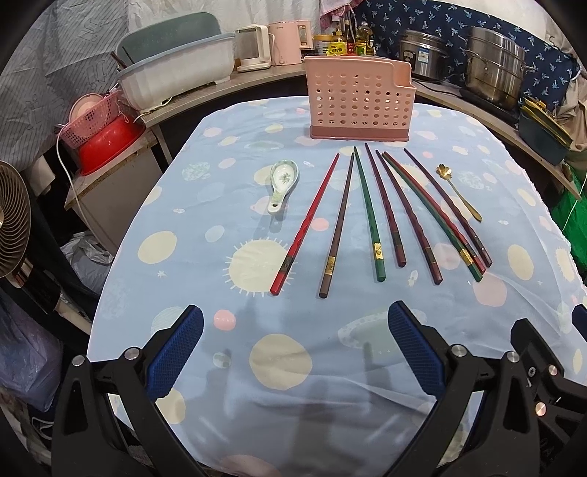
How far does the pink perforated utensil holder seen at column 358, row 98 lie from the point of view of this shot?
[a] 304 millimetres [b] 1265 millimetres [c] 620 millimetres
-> a
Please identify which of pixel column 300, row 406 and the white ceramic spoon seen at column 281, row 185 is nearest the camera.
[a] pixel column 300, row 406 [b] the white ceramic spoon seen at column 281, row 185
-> a
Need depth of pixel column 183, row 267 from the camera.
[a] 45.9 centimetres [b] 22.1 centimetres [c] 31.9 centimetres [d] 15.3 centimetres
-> b
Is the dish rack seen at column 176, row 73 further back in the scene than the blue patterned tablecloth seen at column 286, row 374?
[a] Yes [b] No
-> a
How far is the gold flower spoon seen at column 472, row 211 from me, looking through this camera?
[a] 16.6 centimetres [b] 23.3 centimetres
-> b
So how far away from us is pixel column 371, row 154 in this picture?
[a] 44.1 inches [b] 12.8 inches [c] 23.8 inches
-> b
